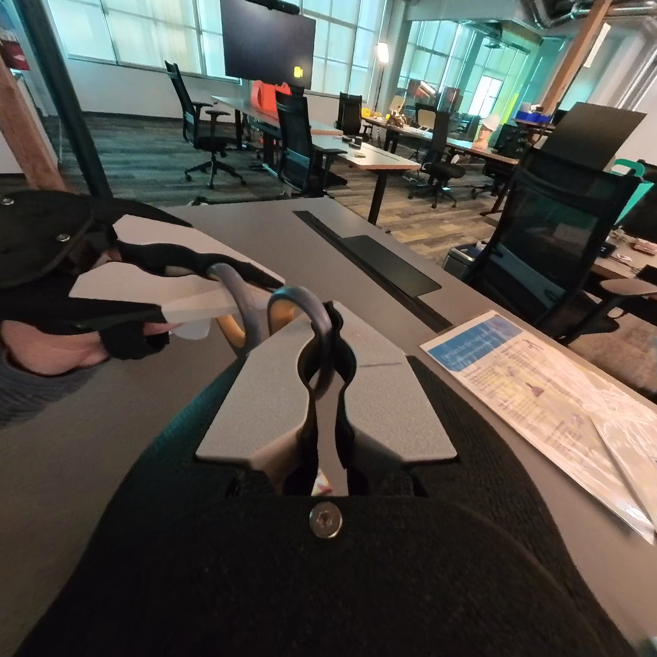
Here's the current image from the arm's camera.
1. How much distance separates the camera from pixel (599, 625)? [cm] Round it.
4 cm.
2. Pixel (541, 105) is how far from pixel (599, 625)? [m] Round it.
6.93 m.
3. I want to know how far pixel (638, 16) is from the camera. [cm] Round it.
422 cm.
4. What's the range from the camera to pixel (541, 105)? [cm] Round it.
464 cm.
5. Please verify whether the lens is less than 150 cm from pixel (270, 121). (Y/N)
N.
